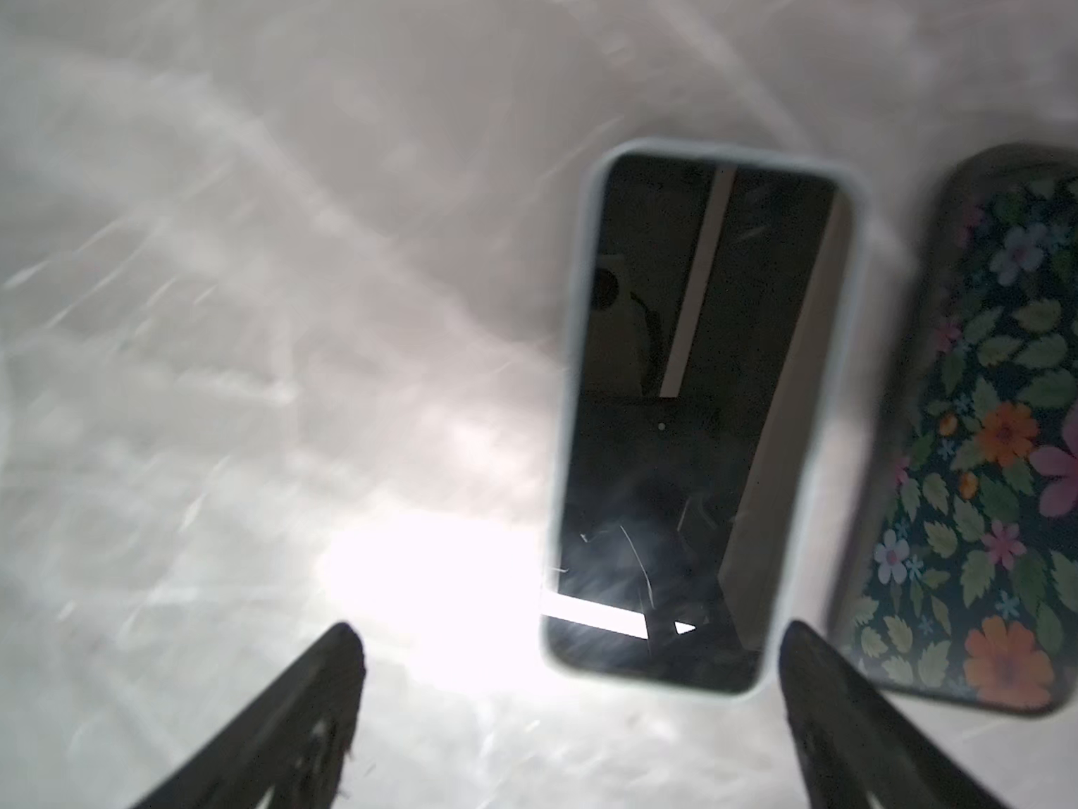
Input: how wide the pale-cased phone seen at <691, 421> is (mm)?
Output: 72
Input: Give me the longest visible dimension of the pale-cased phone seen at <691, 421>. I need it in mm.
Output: 157
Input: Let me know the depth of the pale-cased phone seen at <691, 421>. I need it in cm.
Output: 14.5
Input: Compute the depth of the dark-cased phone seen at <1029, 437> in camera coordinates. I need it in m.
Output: 0.131
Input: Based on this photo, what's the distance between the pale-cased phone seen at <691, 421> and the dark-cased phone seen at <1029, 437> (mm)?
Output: 90
